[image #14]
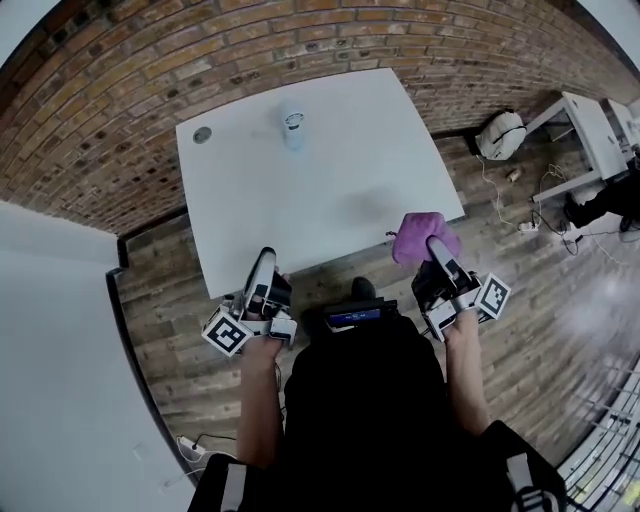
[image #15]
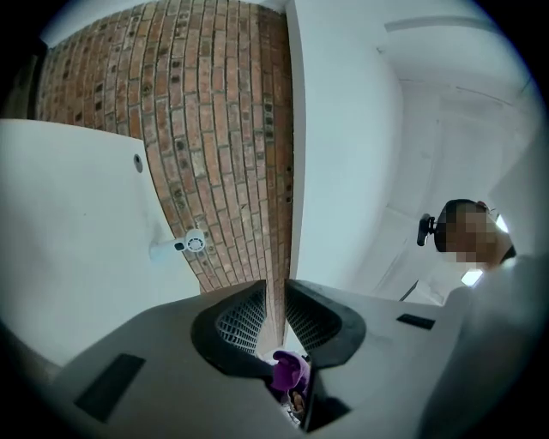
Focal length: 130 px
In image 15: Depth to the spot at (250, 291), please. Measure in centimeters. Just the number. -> 9.0
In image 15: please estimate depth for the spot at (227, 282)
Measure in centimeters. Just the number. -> 85.4
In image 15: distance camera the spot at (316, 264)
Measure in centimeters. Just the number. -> 107.6
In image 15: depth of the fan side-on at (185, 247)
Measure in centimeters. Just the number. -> 36.4
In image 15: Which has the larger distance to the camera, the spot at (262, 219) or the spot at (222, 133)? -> spot at (262, 219)
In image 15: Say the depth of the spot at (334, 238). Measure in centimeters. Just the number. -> 104.1
